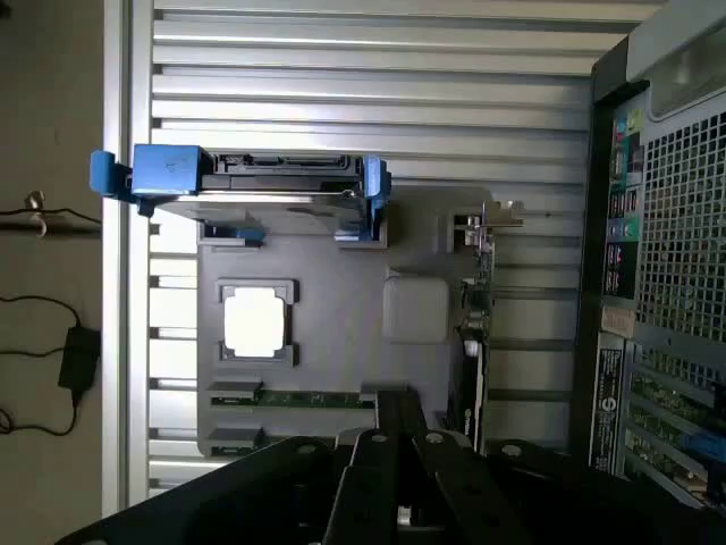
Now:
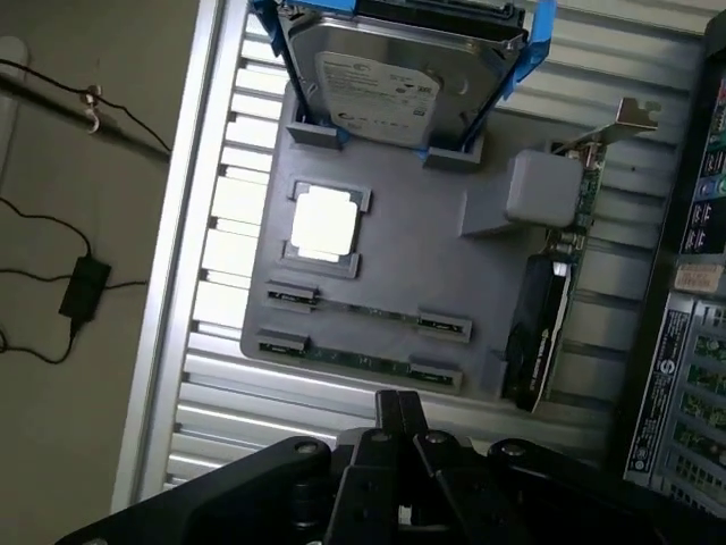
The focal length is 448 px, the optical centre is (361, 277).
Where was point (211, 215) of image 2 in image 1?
[150, 326]
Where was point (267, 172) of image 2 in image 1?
[195, 276]
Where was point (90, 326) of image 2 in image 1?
[90, 394]
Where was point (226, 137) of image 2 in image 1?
[151, 250]
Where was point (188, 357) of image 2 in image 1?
[152, 463]
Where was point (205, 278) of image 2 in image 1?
[156, 386]
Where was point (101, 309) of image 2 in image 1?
[99, 375]
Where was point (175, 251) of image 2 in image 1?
[122, 365]
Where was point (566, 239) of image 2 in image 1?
[475, 316]
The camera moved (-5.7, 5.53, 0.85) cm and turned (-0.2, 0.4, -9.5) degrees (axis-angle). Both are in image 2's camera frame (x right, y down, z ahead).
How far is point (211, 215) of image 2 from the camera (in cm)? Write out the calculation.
Match in image 1: (150, 326)
Lens distortion: small
Corrected for the turn = (150, 326) rotated by (0.2, -0.4, 9.5) degrees = (141, 289)
Disparity in y = 289 - 215 = 74 px
Pixels from centre = 289 - 277 = 12 px
Depth = (focal length × move down - pixels from centre × move ahead) / disparity = (448 × 5.53 - 12 × 0.85) / 74 = (2477.44 - 10.2) / 74 = 2467.24 / 74 = 33.3 cm
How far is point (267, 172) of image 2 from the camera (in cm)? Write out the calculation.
Match in image 1: (195, 276)
Lens distortion: small
Corrected for the turn = (195, 276) rotated by (0.2, -0.4, 9.5) degrees = (194, 247)
Disparity in y = 247 - 172 = 75 px
Pixels from centre = 247 - 277 = -30 px
Depth = (focal length × move down - pixels from centre × move ahead) / disparity = (448 × 5.53 - (-30) × 0.85) / 75 = (2477.44 - (-25.5)) / 75 = 2502.94 / 75 = 33.4 cm
